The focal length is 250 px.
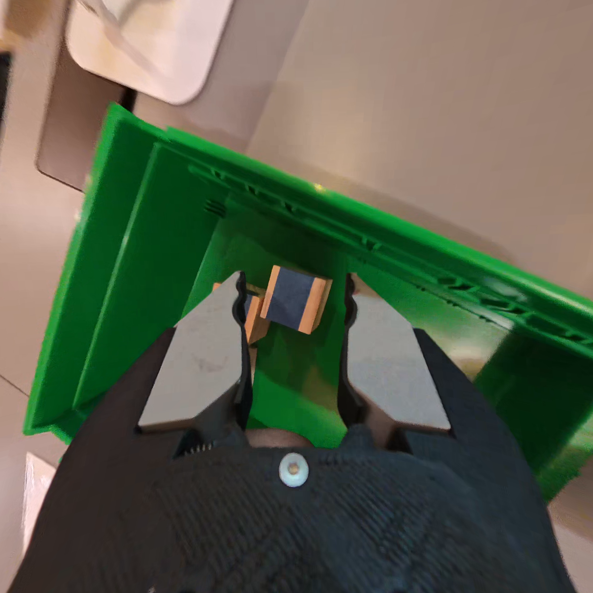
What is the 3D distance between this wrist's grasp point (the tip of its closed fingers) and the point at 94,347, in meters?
0.15

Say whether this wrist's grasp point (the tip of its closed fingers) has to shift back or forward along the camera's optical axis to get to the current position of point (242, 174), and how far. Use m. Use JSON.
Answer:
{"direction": "back", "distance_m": 0.032}

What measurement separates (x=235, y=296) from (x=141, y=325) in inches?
5.58

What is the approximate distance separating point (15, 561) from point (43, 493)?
0.15 meters

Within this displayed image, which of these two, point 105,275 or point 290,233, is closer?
point 105,275

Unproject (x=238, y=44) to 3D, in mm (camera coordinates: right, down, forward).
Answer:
(-49, -210, 207)

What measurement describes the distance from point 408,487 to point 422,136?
21.2cm

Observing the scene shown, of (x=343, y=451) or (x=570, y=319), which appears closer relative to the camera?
(x=343, y=451)

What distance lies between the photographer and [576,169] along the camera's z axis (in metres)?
0.16

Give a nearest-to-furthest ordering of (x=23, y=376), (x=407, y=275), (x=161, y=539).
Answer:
(x=161, y=539) → (x=407, y=275) → (x=23, y=376)

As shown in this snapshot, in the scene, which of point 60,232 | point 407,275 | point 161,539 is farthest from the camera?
point 60,232

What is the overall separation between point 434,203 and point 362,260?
6.4 centimetres

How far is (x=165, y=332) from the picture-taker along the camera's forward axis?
0.294ft

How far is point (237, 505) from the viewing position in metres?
0.04

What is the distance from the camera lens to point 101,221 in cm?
14.3

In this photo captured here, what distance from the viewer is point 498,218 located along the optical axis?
171 millimetres

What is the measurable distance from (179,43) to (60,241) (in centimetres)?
23.8

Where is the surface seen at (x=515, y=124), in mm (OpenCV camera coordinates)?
(144, -113, 163)

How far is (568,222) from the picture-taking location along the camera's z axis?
0.527ft

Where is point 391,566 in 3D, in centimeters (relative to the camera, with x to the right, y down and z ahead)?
(1.5, 4.2, 3.9)

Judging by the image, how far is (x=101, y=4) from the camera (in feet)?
0.69

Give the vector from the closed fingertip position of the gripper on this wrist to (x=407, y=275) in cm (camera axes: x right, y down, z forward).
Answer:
(7.1, 0.1, 0.4)

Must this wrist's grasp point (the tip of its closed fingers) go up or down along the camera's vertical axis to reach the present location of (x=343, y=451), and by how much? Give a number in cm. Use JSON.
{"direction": "down", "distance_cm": 4.8}

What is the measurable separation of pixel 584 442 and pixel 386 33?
0.922 ft

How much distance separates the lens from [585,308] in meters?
0.08

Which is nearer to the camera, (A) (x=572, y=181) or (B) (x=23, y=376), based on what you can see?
(A) (x=572, y=181)

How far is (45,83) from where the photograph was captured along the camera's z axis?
0.27 meters
